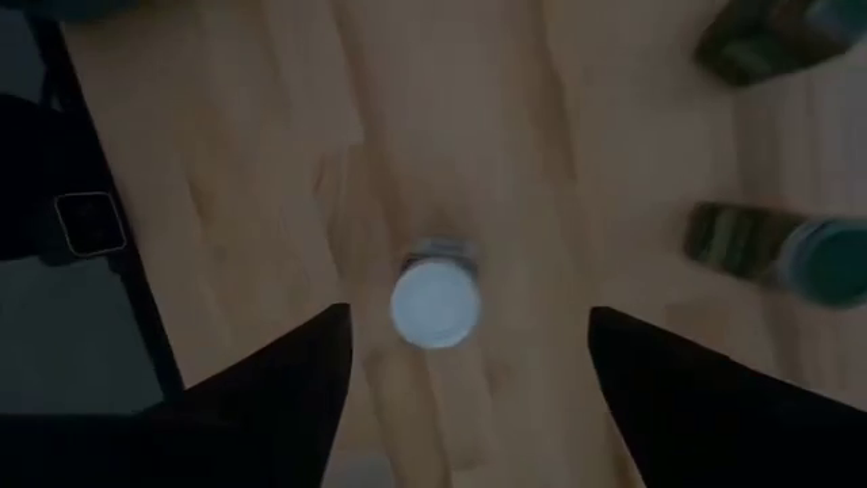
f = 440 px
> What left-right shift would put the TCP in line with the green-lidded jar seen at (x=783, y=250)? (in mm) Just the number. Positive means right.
+163
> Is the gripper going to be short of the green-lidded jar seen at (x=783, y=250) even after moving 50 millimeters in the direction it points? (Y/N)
Y
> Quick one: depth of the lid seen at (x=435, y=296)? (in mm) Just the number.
221
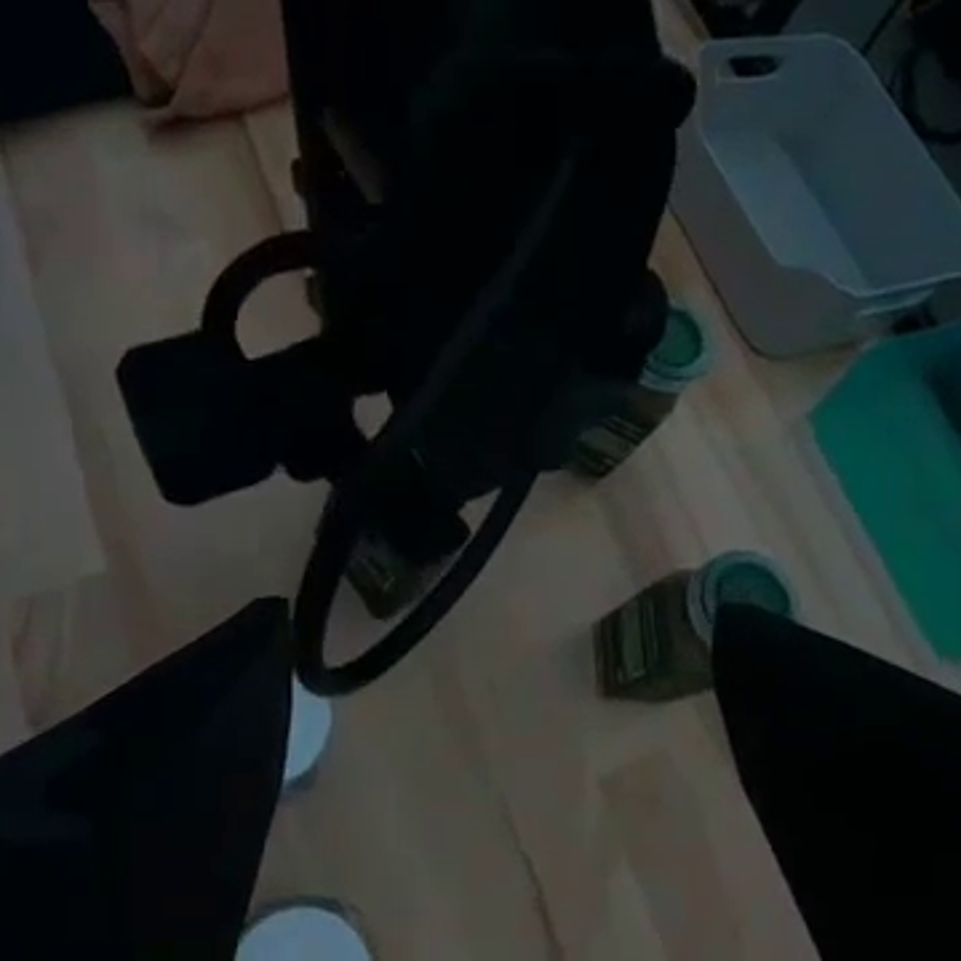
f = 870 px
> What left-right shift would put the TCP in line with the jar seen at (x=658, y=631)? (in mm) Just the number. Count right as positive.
+85
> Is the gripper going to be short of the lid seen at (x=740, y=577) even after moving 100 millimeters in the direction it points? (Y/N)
Y
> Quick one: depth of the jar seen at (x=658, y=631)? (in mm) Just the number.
378
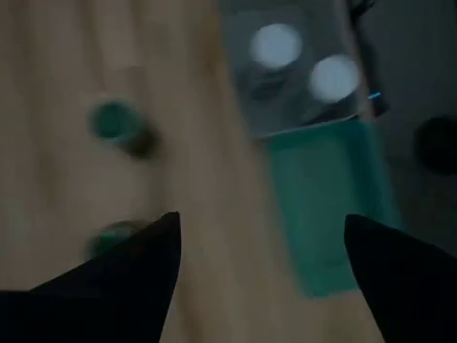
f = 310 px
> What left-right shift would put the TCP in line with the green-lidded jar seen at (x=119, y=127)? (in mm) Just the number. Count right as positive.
-125
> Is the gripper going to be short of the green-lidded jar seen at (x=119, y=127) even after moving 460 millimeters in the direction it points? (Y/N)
N
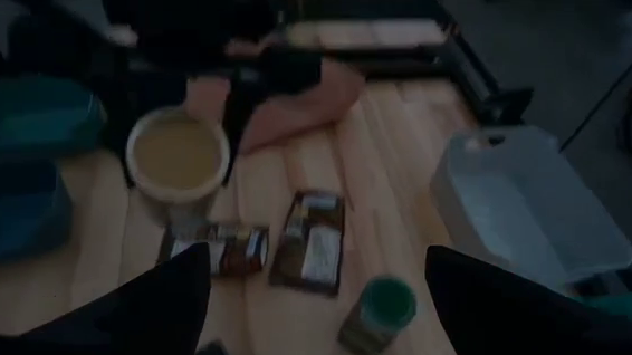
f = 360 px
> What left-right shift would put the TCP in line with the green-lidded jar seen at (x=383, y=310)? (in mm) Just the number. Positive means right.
+63
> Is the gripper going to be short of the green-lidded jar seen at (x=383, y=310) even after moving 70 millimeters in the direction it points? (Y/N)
Y
